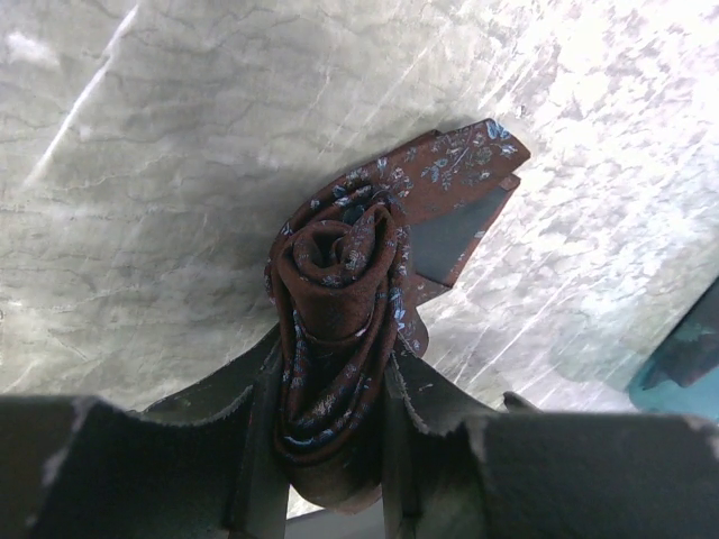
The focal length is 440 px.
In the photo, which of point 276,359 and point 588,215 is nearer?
point 276,359

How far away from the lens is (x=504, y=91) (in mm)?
165

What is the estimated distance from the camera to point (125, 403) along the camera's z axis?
156 mm

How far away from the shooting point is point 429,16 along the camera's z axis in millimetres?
134

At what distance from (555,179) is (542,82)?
5.4 centimetres

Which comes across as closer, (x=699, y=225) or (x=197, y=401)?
(x=197, y=401)

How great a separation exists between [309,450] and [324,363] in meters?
0.022

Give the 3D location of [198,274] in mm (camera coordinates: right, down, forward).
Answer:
(-52, 1, 143)

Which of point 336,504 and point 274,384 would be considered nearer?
point 274,384

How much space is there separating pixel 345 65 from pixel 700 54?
0.199 metres

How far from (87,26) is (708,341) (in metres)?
0.555

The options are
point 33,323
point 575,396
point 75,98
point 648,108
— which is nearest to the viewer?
point 75,98

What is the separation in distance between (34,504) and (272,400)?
5.8 centimetres

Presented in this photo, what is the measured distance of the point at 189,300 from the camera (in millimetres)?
146

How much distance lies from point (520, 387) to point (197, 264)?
278mm

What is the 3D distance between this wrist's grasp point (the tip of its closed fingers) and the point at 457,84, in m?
0.093

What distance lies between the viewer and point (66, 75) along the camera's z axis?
9.8 centimetres

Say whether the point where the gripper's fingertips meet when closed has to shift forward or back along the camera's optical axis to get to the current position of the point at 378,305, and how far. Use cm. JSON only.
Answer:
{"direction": "back", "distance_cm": 3.0}

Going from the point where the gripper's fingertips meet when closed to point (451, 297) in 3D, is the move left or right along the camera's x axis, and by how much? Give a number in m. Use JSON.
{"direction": "right", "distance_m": 0.053}

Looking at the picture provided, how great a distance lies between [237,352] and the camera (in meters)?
0.170

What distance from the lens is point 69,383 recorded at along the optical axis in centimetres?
14.1

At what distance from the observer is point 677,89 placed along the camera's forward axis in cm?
22.2

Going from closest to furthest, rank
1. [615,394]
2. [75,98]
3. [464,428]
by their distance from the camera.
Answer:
[464,428] < [75,98] < [615,394]

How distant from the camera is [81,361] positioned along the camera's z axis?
13.9 centimetres

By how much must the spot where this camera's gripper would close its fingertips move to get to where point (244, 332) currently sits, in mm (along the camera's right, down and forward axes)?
(-37, 5, 17)

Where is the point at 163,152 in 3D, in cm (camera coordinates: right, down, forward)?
(-5.2, -3.2, 11.7)

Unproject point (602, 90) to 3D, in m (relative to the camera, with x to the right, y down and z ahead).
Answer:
(0.108, -0.081, 0.193)
